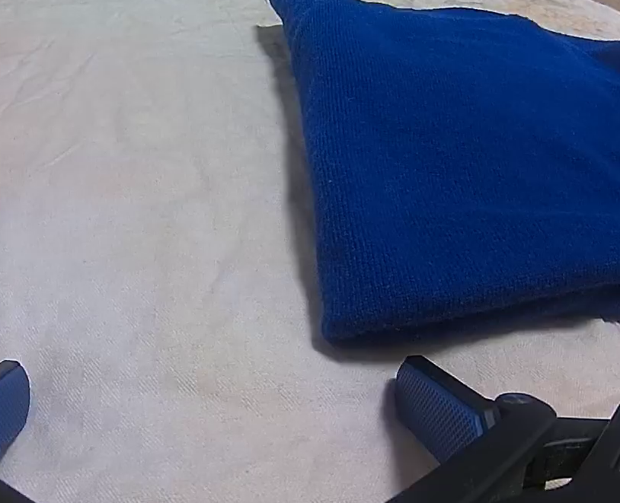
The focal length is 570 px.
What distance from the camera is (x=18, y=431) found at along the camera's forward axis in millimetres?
124

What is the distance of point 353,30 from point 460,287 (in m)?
0.15

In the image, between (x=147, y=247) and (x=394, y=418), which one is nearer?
(x=394, y=418)

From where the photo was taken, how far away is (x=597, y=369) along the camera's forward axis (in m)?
0.16

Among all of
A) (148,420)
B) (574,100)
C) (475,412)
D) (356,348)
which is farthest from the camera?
(574,100)

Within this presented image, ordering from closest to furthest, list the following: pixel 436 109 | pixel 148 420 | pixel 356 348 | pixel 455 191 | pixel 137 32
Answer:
pixel 148 420, pixel 356 348, pixel 455 191, pixel 436 109, pixel 137 32

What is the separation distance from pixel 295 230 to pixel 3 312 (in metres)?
0.10

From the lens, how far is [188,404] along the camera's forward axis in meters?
0.14

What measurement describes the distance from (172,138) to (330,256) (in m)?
0.12

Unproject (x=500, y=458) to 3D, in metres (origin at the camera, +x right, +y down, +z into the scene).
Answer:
(0.029, 0.031, 0.078)

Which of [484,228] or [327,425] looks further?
[484,228]

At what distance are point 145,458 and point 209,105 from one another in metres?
0.19

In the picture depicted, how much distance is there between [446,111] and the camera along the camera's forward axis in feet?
0.71

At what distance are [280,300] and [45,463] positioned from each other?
0.08 m

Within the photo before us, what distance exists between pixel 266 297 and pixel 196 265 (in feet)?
0.09

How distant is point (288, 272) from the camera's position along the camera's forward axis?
0.604 ft

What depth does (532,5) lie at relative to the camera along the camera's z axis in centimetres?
48.8

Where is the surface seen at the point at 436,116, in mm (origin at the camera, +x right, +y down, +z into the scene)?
(50, -51, 214)

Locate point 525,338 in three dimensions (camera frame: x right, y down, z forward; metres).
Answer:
(0.068, 0.027, 0.169)

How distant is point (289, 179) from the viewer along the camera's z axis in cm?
22.7

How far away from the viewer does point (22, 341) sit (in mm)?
148

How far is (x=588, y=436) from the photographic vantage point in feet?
0.29

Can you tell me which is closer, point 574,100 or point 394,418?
point 394,418
